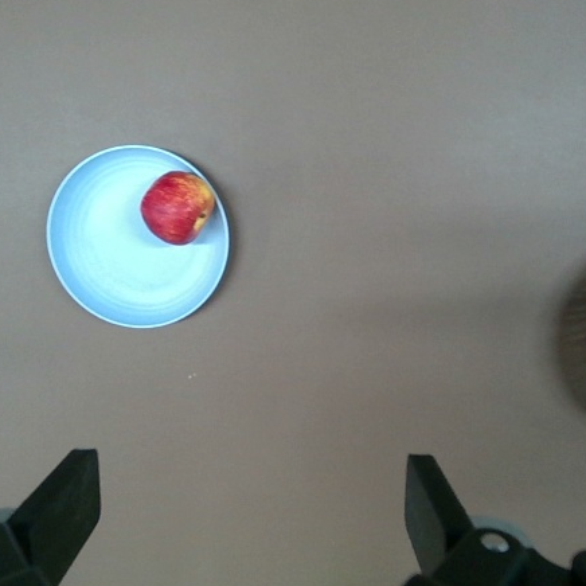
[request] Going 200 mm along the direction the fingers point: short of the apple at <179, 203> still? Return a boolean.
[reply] true
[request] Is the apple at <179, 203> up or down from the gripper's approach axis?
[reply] up
